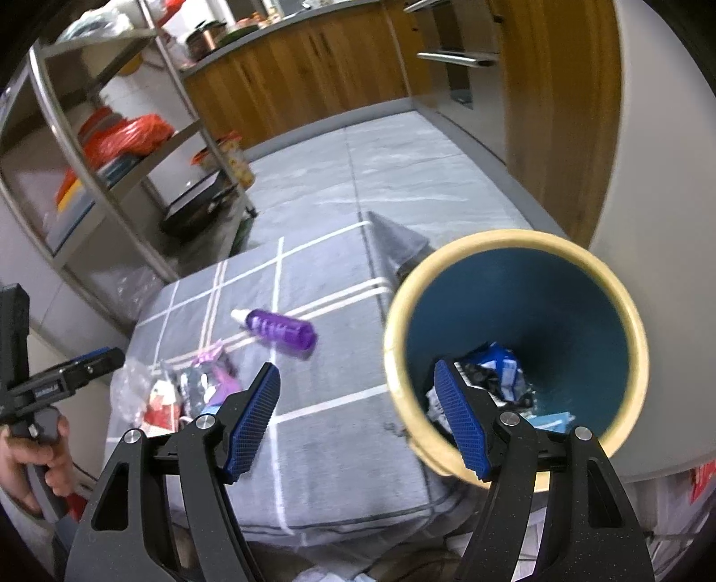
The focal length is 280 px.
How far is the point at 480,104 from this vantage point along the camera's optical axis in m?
0.595

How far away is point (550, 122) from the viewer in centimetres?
34.7

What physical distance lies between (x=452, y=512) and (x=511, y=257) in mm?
272

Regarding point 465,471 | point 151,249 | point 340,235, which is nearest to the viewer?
point 465,471

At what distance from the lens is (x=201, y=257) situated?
74.2 centimetres

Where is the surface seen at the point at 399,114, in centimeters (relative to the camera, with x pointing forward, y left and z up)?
(138.4, -23.7, 108.0)

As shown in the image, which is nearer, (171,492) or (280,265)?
(171,492)

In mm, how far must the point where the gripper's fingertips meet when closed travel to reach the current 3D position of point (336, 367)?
147

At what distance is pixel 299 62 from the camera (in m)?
1.089

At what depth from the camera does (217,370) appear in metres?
0.268

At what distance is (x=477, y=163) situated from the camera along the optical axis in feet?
2.694

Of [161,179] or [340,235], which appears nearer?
[340,235]

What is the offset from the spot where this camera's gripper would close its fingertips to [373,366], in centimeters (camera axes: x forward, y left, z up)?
(12.8, -1.2, -3.2)

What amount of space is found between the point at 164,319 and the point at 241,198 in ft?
2.164

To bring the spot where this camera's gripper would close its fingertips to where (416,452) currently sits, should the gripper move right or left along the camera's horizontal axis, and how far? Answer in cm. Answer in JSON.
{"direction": "right", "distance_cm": 4.1}

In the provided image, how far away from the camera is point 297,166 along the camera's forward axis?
1229mm

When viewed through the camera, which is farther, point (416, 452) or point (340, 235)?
point (340, 235)

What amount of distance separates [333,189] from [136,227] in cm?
71.7

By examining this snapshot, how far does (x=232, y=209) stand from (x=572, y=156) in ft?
3.255

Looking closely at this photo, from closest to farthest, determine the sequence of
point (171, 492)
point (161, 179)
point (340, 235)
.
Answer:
point (171, 492) → point (340, 235) → point (161, 179)

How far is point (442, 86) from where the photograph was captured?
79.8 centimetres

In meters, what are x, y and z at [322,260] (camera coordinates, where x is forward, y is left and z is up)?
(0.374, 0.051, 0.047)

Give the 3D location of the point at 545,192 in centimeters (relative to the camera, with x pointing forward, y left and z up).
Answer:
(47.0, -40.3, 22.2)

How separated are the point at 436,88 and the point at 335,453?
1.243 meters

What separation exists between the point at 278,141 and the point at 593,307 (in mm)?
1741

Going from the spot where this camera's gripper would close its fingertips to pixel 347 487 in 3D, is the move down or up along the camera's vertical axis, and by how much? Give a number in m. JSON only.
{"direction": "down", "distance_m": 0.127}

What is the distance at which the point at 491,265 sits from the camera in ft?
0.943
